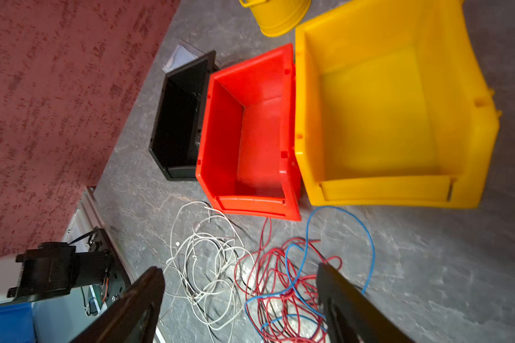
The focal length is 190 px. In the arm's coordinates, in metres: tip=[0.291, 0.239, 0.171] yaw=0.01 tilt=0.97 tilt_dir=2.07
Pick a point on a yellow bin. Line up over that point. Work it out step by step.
Yellow bin: at (398, 115)
Going straight down, the gripper lands at: (316, 259)
Offset right in the image ≈ 0.102 m
Offset up in the image ≈ 0.137 m
Image right, in the arm's axes = (cos(yaw), sin(yaw)) = (cos(0.01), sin(0.01)) = (1.000, 0.010)
Image up, in the arm's axes = (-sin(yaw), cos(yaw)) = (-0.010, 1.000)
Move = offset right * image right + offset up * image up = 0.102 * (1.000, 0.010) + 0.137 * (-0.010, 1.000) = (0.101, 0.138) m
Target = tip + move = (0.291, 0.239) + (0.101, 0.138) = (0.392, 0.377) m
Distance to move = sqrt(0.101^2 + 0.138^2) = 0.171 m
Lined up before moving (within 0.02 m)? 0.171 >= 0.02, so no
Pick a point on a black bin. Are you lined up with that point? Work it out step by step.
Black bin: at (174, 143)
Going straight down, the gripper lands at: (316, 259)
Offset right in the image ≈ -0.220 m
Offset up in the image ≈ 0.178 m
Image right, in the arm's axes = (cos(yaw), sin(yaw)) = (cos(0.01), sin(0.01)) = (1.000, 0.010)
Image up, in the arm's axes = (-sin(yaw), cos(yaw)) = (-0.010, 1.000)
Move = offset right * image right + offset up * image up = -0.220 * (1.000, 0.010) + 0.178 * (-0.010, 1.000) = (-0.222, 0.176) m
Target = tip + move = (0.291, 0.239) + (-0.222, 0.176) = (0.069, 0.415) m
Distance to move = sqrt((-0.222)^2 + 0.176^2) = 0.283 m
Lined up (within 0.02 m)? 0.283 >= 0.02, so no
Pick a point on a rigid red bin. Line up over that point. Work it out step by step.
Rigid red bin: at (247, 174)
Going straight down, the gripper lands at: (316, 259)
Offset right in the image ≈ -0.085 m
Offset up in the image ≈ 0.108 m
Image right, in the arm's axes = (cos(yaw), sin(yaw)) = (cos(0.01), sin(0.01)) = (1.000, 0.010)
Image up, in the arm's axes = (-sin(yaw), cos(yaw)) = (-0.010, 1.000)
Move = offset right * image right + offset up * image up = -0.085 * (1.000, 0.010) + 0.108 * (-0.010, 1.000) = (-0.086, 0.107) m
Target = tip + move = (0.291, 0.239) + (-0.086, 0.107) = (0.205, 0.346) m
Distance to move = sqrt((-0.086)^2 + 0.107^2) = 0.137 m
Lined up before moving (within 0.02 m)? 0.137 >= 0.02, so no
